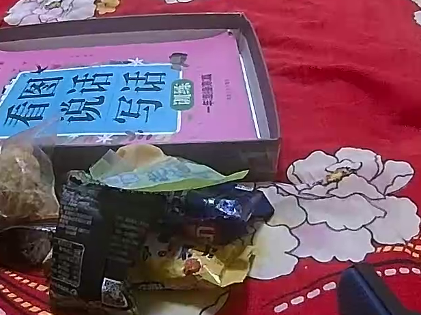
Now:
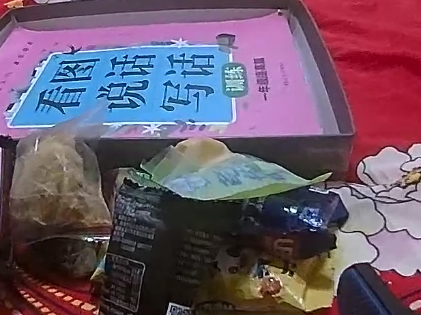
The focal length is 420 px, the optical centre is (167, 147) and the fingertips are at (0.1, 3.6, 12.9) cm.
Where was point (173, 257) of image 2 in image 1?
[107, 240]
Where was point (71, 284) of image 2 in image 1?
[28, 269]
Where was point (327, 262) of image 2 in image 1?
[247, 249]
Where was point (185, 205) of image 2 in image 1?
[117, 196]
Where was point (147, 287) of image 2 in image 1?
[86, 266]
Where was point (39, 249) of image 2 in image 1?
[2, 238]
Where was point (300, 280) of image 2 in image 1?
[219, 262]
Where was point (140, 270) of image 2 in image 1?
[80, 251]
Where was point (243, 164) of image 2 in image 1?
[174, 165]
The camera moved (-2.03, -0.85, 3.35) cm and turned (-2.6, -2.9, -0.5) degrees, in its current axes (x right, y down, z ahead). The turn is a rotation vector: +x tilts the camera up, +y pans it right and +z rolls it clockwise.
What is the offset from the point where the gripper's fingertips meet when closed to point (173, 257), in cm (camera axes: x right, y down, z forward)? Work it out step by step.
Match in image 1: (107, 240)
Lens distortion: small
With the camera's turn undone = (107, 240) rotated by (2.6, 2.9, 0.5) degrees = (128, 219)
Parallax in x = 128 - 173 = -45 px
Pixels from centre = 128 - 167 = -39 px
Depth = (focal length * move right - pixels from centre * move ahead) / parallax = (420 * (-2.03) - (-39) * 3.35) / (-45) = (-852.6 - (-130.65)) / (-45) = -721.95 / (-45) = 16.0 cm
Right of the camera = (x - centre x) * depth / focal length = (173 - 167) * 16.0 / 420 = 0.2 cm
Down from the camera = (y - centre y) * depth / focal length = (257 - 147) * 16.0 / 420 = 4.2 cm
Offset = (right, down, depth) - fingertips = (0.2, 4.2, 16.0) - (0.1, 3.6, 12.9) = (0.1, 0.6, 3.1) cm
Between the fingers? no
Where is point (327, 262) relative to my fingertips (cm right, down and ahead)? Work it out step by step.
Match in image 1: (247, 249)
Lens distortion: too large to triangulate
Depth: about 17.3 cm
Right of the camera: about 7.2 cm
Down from the camera: about 5.1 cm
Offset = (right, down, depth) - fingertips = (7.2, 5.1, 17.3) - (0.1, 3.6, 12.9) = (7.1, 1.5, 4.4) cm
Between the fingers? no
